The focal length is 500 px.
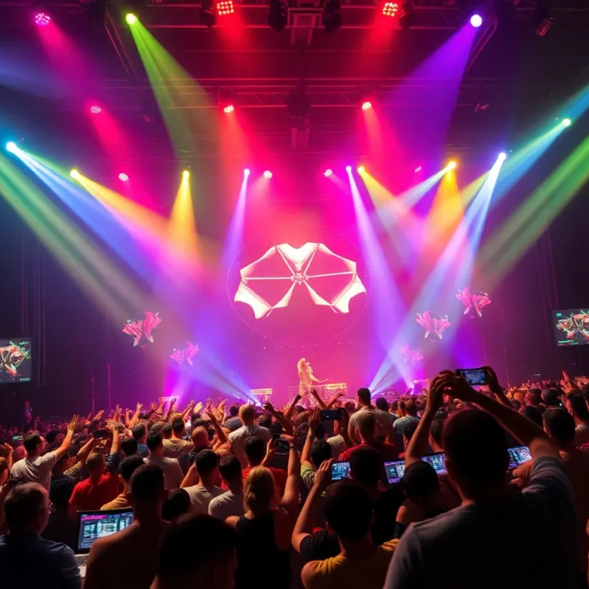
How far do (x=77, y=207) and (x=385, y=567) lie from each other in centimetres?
1679

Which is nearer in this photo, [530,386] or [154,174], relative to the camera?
[530,386]

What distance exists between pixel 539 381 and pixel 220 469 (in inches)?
574

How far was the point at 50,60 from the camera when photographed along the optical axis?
35.5 ft

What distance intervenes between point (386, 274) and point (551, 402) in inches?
536

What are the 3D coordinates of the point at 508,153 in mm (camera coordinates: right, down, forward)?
(6856, -4531, 16172)

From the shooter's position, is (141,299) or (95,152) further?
(141,299)

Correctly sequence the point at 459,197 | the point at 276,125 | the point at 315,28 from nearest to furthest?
the point at 315,28 < the point at 276,125 < the point at 459,197

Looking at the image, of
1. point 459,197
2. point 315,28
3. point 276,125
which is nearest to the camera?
point 315,28

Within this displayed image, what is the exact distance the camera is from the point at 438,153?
1504 centimetres

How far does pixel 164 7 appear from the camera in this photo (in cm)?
954

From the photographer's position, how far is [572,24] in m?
10.5

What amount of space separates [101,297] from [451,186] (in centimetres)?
1266

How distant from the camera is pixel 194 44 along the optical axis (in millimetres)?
10945

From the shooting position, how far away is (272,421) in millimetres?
7066

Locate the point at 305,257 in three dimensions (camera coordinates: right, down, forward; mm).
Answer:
(388, -1351, 18359)

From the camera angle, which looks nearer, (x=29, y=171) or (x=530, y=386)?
(x=530, y=386)

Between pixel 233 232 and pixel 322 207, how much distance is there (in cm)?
340

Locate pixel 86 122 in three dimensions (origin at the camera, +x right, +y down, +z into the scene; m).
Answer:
(-5.41, -4.47, 13.12)

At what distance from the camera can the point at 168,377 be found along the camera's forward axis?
58.6 ft

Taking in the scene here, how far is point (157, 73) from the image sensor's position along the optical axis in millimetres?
11320

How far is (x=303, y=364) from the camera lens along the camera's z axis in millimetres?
17234

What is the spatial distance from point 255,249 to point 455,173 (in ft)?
24.4
